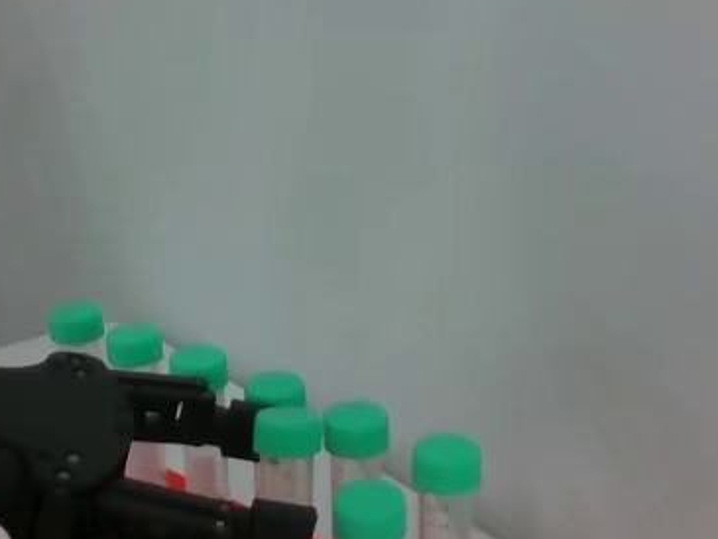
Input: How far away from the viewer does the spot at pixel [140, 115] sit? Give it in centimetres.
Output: Approximately 59.9 cm.
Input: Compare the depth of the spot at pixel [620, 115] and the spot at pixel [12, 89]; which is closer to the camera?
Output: The spot at pixel [620, 115].
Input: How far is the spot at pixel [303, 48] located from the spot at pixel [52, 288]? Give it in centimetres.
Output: Approximately 29.4 cm.
